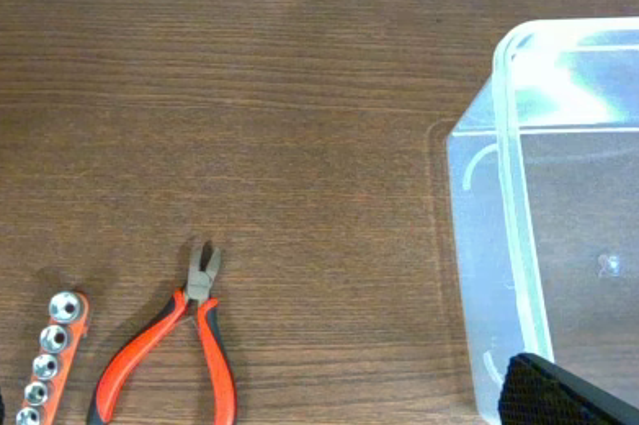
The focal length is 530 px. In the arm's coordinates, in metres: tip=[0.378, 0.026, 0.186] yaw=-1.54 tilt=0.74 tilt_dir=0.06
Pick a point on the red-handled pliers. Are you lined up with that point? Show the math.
Red-handled pliers: pixel (193, 295)
Going straight down, the gripper lands at: (260, 364)
Gap right in the picture ~ -0.036 m
Gap up in the picture ~ 0.035 m
Picture right, in the arm's axes = (cos(yaw), sin(yaw)) = (cos(-1.54), sin(-1.54)) = (0.031, -1.000)
Picture up, in the arm's axes = (-sin(yaw), cos(yaw)) = (1.000, 0.031)
Move = gap right * picture right + gap up * picture up = -0.036 * (0.031, -1.000) + 0.035 * (1.000, 0.031) = (0.034, 0.037) m
Goal = tip + move = (0.378, 0.026) + (0.034, 0.037) = (0.412, 0.063) m
Distance to move = sqrt(0.034**2 + 0.037**2) = 0.050 m
Lined up (within 0.02 m)? 0.050 >= 0.02, so no
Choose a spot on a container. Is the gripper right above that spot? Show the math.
Container: pixel (610, 144)
Going straight down, the gripper lands at: (260, 364)
Gap right in the picture ~ 0.206 m
Gap up in the picture ~ 0.126 m
Picture right, in the arm's axes = (cos(yaw), sin(yaw)) = (cos(-1.54), sin(-1.54)) = (0.031, -1.000)
Picture up, in the arm's axes = (-sin(yaw), cos(yaw)) = (1.000, 0.031)
Move = gap right * picture right + gap up * picture up = 0.206 * (0.031, -1.000) + 0.126 * (1.000, 0.031) = (0.132, -0.202) m
Goal = tip + move = (0.378, 0.026) + (0.132, -0.202) = (0.510, -0.176) m
Distance to move = sqrt(0.132**2 + (-0.202)**2) = 0.241 m
Lined up (within 0.02 m)? 0.241 >= 0.02, so no
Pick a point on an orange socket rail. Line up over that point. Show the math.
Orange socket rail: pixel (62, 334)
Going straight down, the gripper lands at: (260, 364)
Gap right in the picture ~ -0.101 m
Gap up in the picture ~ 0.014 m
Picture right, in the arm's axes = (cos(yaw), sin(yaw)) = (cos(-1.54), sin(-1.54)) = (0.031, -1.000)
Picture up, in the arm's axes = (-sin(yaw), cos(yaw)) = (1.000, 0.031)
Move = gap right * picture right + gap up * picture up = -0.101 * (0.031, -1.000) + 0.014 * (1.000, 0.031) = (0.011, 0.101) m
Goal = tip + move = (0.378, 0.026) + (0.011, 0.101) = (0.389, 0.127) m
Distance to move = sqrt(0.011**2 + 0.101**2) = 0.102 m
Lined up to begin with (within 0.02 m)? 0.102 >= 0.02, so no
